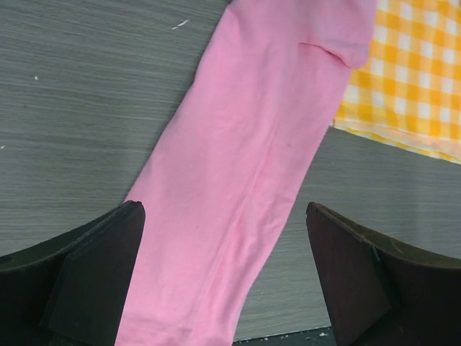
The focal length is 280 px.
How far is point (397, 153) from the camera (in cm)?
44.3
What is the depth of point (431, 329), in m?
0.063
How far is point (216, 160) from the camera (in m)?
0.331
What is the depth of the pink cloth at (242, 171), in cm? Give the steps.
True size ≈ 18.6 cm
Opposite edges: (162, 133), (294, 196)
Size in pixels = √((294 − 162)² + (196 − 133)²) = 146 px
Depth = focal length × true size / size in pixels = 280 × 18.6 / 146 = 35.7 cm
